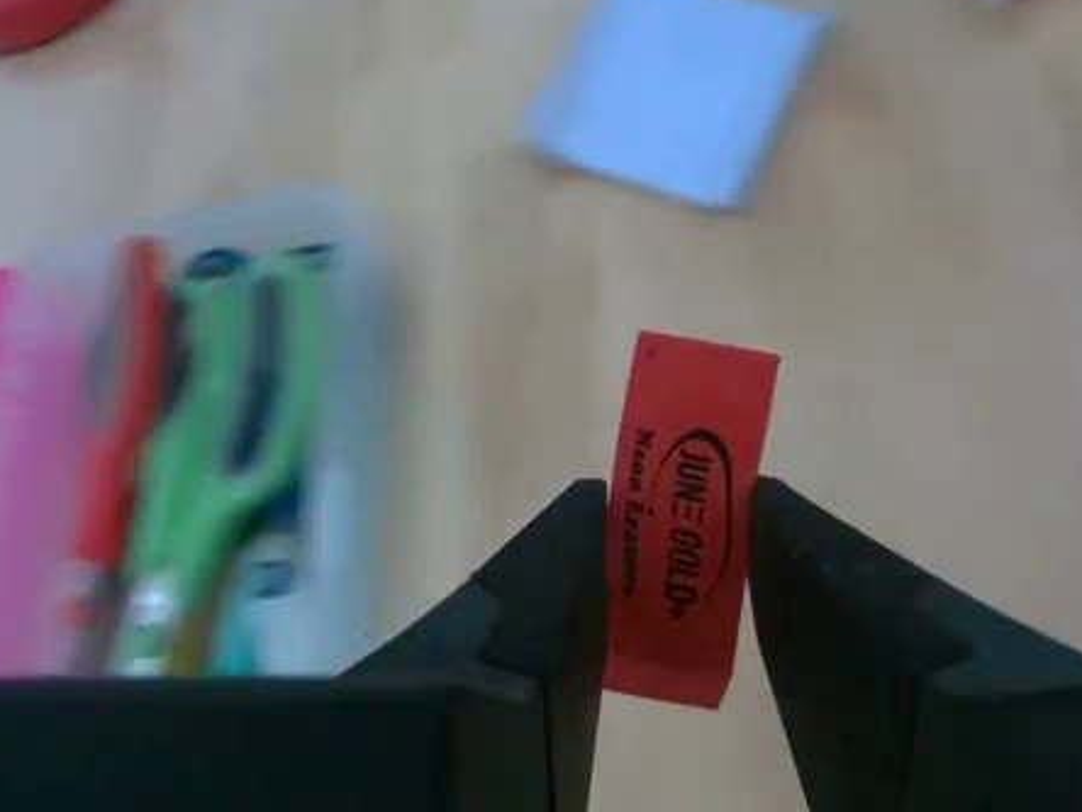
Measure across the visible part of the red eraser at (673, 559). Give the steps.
Real span: about 4.7 cm
Endpoints: (653, 698), (707, 341)
Span in the image = sqrt((707 - 653)^2 + (698 - 341)^2) = 361 px
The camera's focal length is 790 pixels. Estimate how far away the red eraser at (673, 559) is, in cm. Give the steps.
Distance = focal length * real span / span in the image = 790 * 4.7 / 361 = 10.3 cm
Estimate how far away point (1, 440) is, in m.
0.251
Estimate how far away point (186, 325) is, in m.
0.236
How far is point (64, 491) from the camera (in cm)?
26.3
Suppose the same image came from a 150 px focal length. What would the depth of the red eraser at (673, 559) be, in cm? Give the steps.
Distance = focal length * real span / span in the image = 150 * 4.7 / 361 = 2.0 cm
